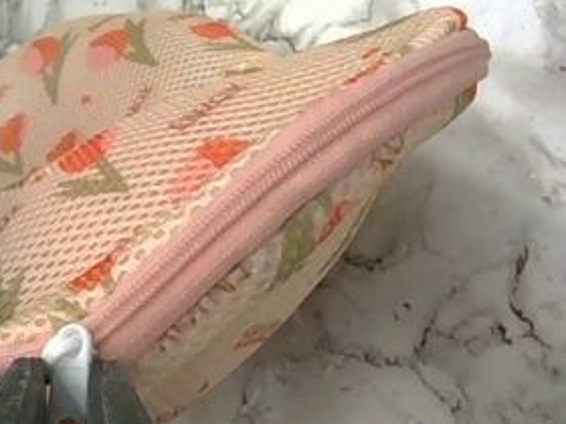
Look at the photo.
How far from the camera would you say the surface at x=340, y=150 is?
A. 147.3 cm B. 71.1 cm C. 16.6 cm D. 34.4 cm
C.

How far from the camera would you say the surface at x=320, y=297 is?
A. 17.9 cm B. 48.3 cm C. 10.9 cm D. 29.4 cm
D.

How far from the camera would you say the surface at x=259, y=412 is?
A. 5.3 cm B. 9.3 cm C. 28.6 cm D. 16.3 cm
C.

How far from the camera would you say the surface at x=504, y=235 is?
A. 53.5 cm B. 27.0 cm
B.

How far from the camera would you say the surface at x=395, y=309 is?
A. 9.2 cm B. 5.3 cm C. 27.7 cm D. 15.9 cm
C.

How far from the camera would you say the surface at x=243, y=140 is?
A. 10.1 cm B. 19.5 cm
B.

